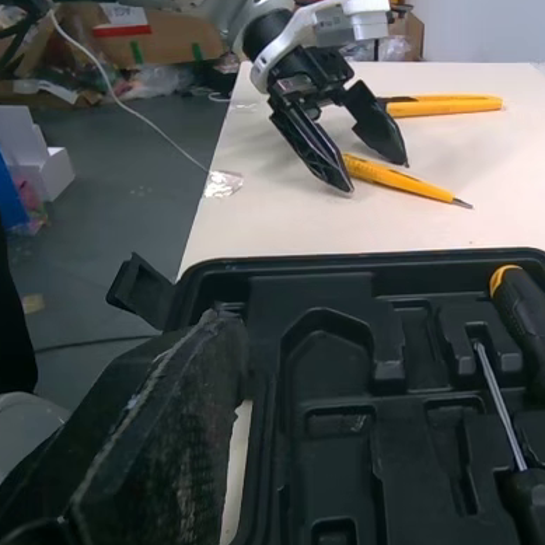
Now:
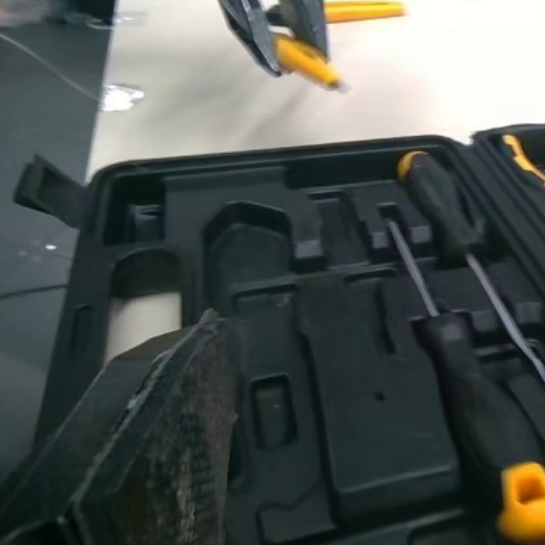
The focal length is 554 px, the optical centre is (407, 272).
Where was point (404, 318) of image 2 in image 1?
[488, 468]
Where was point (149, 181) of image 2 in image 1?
[237, 279]
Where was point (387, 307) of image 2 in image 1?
[469, 451]
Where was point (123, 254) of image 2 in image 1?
hidden
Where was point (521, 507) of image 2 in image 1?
out of view
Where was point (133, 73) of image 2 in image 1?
[238, 160]
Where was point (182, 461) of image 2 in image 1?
on the gripper
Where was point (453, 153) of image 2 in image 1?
out of view
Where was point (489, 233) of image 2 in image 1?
out of view
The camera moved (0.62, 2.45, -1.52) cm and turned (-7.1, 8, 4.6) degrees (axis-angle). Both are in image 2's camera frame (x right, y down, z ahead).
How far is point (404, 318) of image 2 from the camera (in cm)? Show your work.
Match in image 1: (488, 468)
Lens distortion: small
With the camera's turn undone = (488, 468) rotated by (7.1, -8, -4.6) degrees = (421, 388)
Disparity in y = 388 − 318 = 70 px
Pixels from centre = 388 − 272 = 116 px
Depth = (focal length × move down − pixels from centre × move ahead) ÷ disparity = (554 × 2.45 − 116 × (-1.52)) ÷ 70 = (1357.3 − (-176.32)) ÷ 70 = 1533.62 ÷ 70 = 21.9 cm
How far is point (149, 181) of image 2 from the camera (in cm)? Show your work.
Match in image 1: (237, 279)
Lens distortion: small
With the camera's turn undone = (237, 279) rotated by (7.1, -8, -4.6) degrees = (145, 226)
Disparity in y = 226 − 181 = 45 px
Pixels from centre = 226 − 272 = -46 px
Depth = (focal length × move down − pixels from centre × move ahead) ÷ disparity = (554 × 2.45 − (-46) × (-1.52)) ÷ 45 = (1357.3 − 69.92) ÷ 45 = 1287.38 ÷ 45 = 28.6 cm
